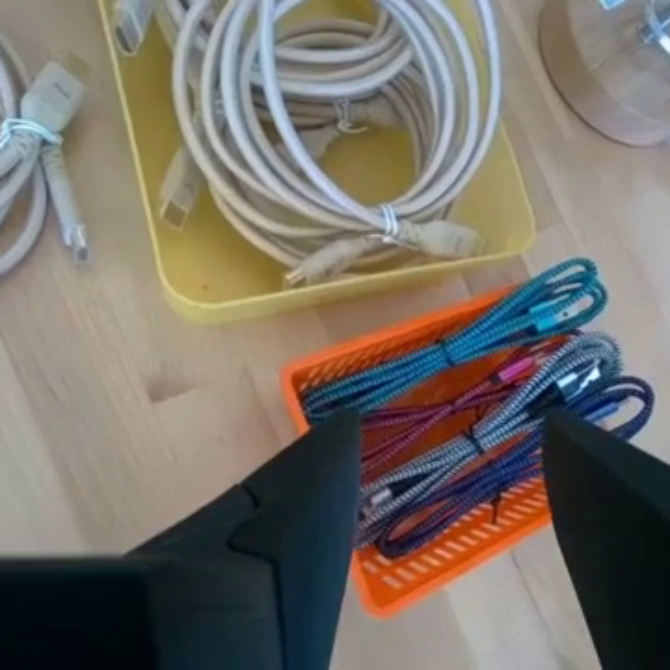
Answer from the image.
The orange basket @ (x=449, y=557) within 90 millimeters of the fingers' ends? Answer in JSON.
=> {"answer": false}
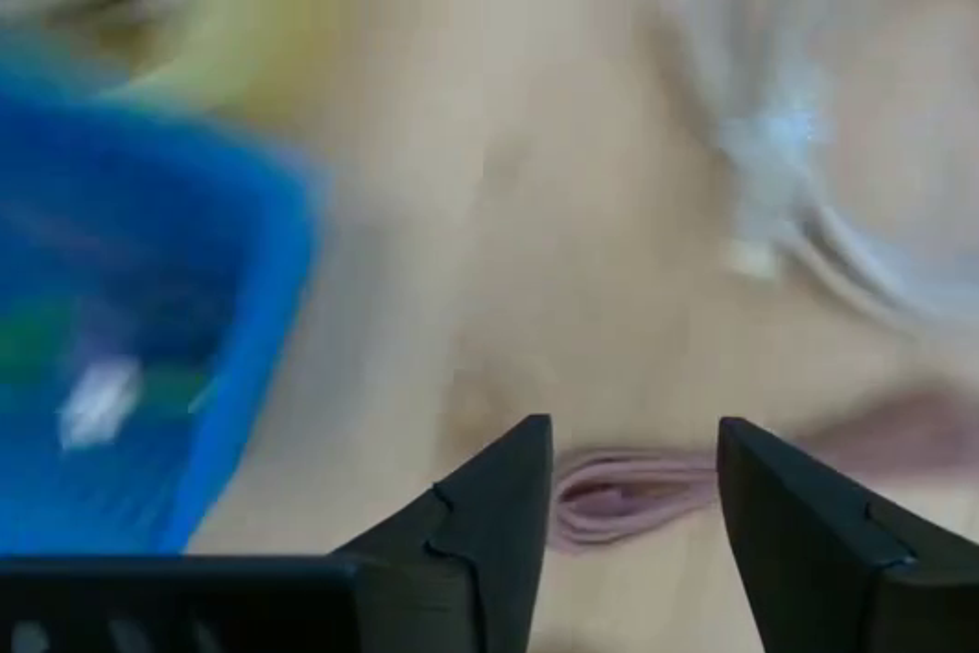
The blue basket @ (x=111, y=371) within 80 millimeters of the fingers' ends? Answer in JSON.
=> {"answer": false}
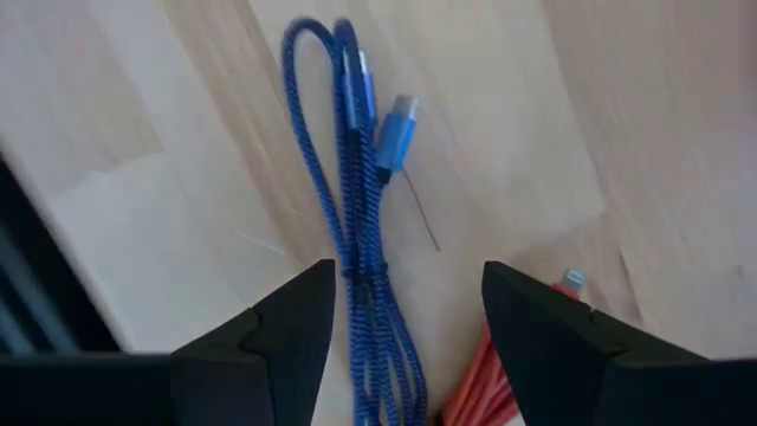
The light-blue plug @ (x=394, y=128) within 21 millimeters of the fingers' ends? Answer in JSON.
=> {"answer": false}
